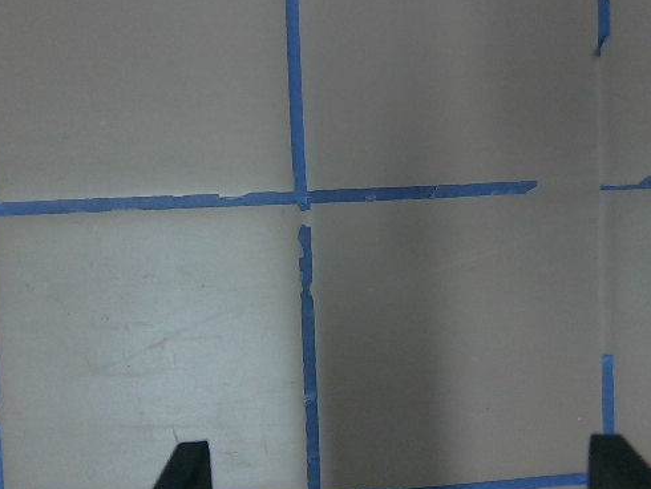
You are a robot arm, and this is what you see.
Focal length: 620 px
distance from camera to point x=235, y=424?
Approximately 48.7 cm.

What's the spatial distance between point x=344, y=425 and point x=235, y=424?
Approximately 8.5 cm.

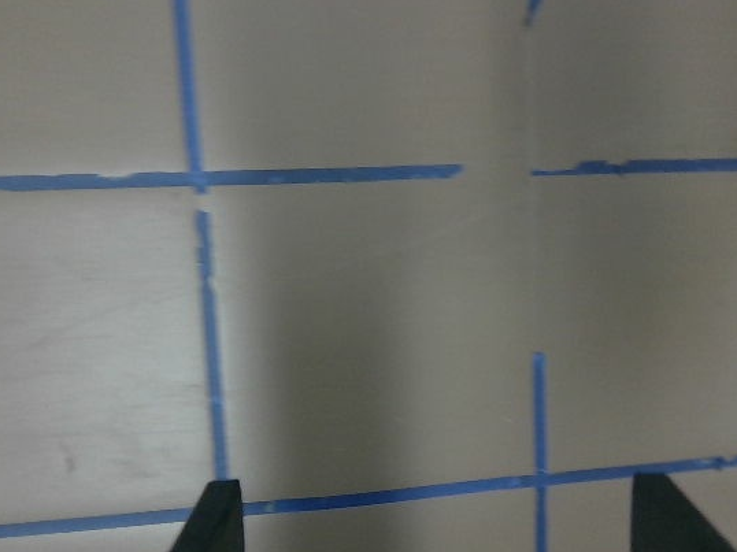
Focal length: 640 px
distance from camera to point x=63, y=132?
Approximately 42.1 cm.

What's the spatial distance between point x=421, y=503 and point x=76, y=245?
Approximately 31.1 cm.

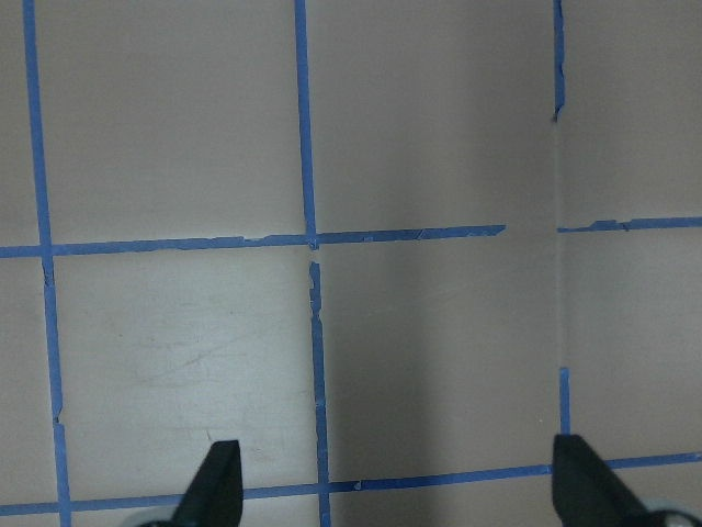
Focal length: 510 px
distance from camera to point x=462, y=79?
Approximately 48.1 cm.

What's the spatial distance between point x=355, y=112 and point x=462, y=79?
Approximately 10.6 cm.

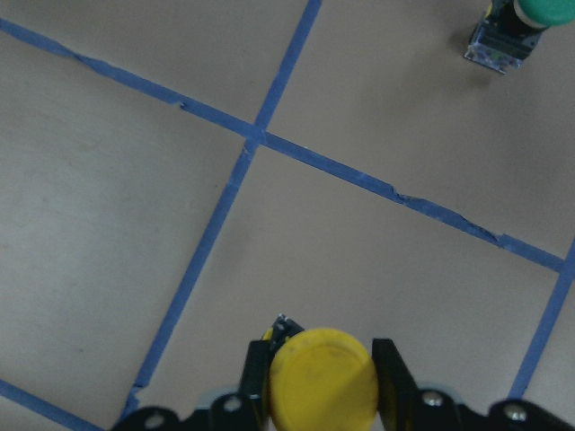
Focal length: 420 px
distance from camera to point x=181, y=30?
Approximately 30.3 cm.

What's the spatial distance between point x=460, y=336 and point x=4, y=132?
Approximately 35.8 cm.

